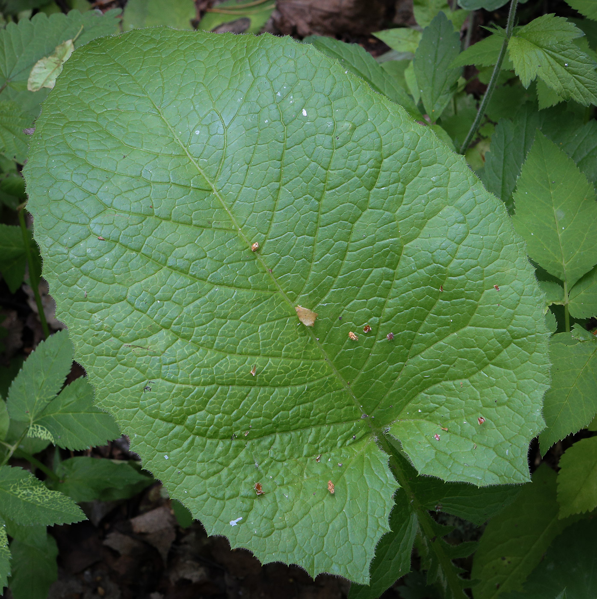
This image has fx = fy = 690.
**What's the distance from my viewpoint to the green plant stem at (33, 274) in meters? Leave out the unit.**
0.330

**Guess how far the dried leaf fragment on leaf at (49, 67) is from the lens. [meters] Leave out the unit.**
0.316

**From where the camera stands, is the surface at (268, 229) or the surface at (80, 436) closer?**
surface at (268, 229)

